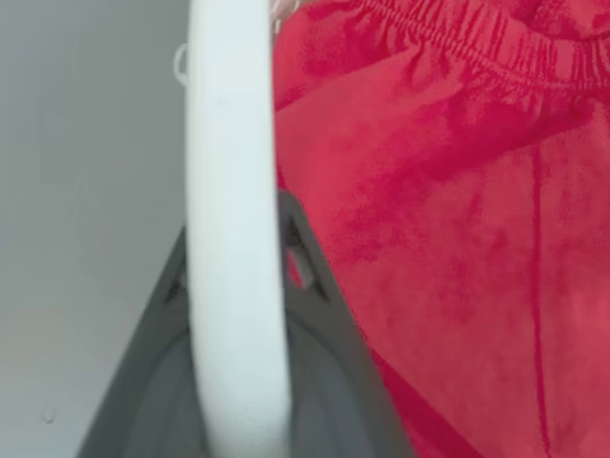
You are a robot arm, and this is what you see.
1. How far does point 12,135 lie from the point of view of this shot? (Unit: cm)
18.7
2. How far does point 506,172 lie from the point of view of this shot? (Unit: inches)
6.4
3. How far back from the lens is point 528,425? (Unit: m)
0.140
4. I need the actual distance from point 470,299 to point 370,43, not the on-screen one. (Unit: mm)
71
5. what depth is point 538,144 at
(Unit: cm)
16.7
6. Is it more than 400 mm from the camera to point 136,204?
no
